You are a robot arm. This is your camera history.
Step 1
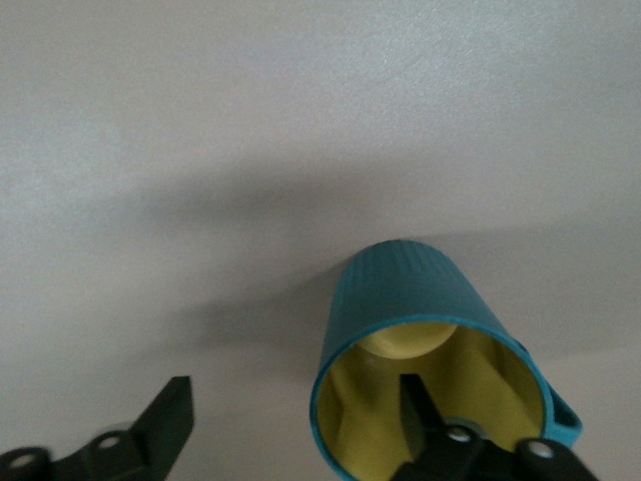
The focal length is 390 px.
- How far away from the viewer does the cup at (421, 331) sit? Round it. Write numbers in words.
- twenty-three centimetres
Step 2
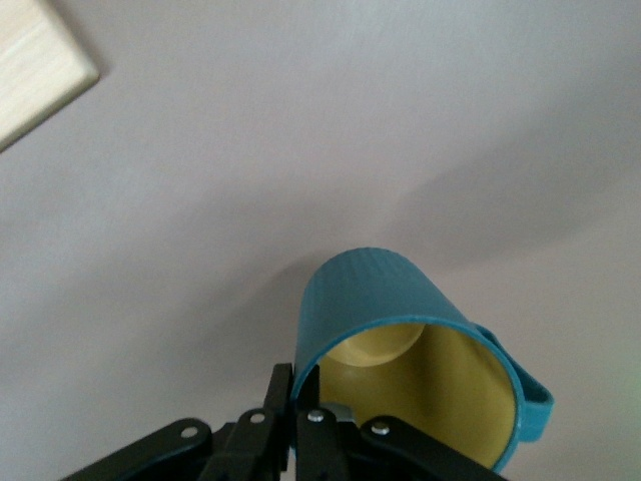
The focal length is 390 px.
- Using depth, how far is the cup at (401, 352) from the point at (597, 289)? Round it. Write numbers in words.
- twenty-two centimetres
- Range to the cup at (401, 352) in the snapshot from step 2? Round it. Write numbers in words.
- twenty-three centimetres
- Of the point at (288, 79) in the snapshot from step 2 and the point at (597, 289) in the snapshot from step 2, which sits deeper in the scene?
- the point at (597, 289) in the snapshot from step 2
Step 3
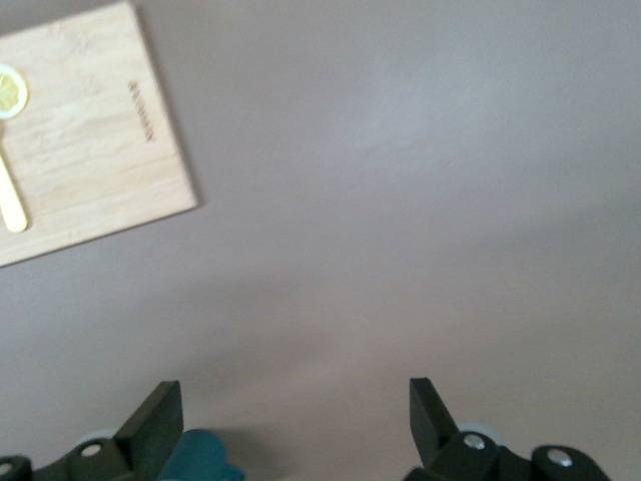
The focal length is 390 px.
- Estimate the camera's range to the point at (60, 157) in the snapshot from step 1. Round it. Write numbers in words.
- twenty-two centimetres
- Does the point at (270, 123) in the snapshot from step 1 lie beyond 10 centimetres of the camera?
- yes
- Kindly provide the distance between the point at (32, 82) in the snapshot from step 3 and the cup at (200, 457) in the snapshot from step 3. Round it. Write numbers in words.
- forty-seven centimetres
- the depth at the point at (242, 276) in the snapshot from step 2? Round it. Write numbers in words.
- thirty-three centimetres
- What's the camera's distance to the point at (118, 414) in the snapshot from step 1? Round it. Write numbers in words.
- twenty-seven centimetres
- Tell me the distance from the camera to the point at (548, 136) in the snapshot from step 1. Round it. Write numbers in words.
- nineteen centimetres
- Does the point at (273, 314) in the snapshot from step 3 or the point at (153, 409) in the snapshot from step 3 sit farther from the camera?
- the point at (273, 314) in the snapshot from step 3
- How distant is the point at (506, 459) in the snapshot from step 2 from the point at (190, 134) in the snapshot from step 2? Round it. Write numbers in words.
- twenty-eight centimetres
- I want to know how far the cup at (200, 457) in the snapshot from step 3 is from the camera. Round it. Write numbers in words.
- forty-five centimetres
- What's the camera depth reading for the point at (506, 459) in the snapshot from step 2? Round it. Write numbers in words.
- fourteen centimetres
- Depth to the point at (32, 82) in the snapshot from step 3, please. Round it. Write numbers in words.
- forty-three centimetres
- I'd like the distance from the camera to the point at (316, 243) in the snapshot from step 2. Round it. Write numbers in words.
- thirty-two centimetres
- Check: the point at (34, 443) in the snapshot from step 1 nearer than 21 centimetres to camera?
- no
